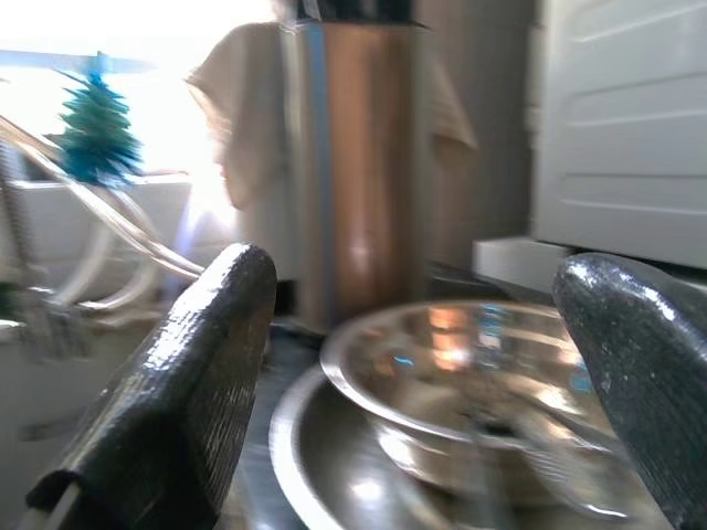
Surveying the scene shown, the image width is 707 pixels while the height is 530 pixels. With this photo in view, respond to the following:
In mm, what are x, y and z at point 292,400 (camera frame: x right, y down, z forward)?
(-27, 60, 189)

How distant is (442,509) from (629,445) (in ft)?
0.377

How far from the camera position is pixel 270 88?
38.7cm

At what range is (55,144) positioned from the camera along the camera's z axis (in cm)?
35.0

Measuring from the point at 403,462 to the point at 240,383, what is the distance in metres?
0.131

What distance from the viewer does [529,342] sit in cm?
23.9

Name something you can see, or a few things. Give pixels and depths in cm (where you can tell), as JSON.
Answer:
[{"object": "white appliance", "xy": [619, 123], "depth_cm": 43.2}, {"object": "shiny steel bowl", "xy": [486, 387], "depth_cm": 23.1}, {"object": "tall metal cylinder", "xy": [354, 165]}, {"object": "teal brush", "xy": [101, 127], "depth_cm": 32.7}]

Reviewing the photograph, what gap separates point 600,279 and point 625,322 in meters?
0.010

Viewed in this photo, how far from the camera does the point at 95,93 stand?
0.331 metres

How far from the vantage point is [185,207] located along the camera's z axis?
0.491m

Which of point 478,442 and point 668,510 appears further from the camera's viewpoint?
point 478,442

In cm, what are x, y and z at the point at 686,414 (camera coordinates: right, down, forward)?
(4.9, 2.3, 6.4)

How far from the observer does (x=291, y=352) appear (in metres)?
0.332

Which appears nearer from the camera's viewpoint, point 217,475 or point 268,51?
point 217,475

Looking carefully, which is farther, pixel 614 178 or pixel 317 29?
pixel 614 178

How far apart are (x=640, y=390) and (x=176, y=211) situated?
19.27 inches

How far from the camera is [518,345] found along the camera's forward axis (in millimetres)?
240

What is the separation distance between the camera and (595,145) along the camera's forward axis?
18.02 inches
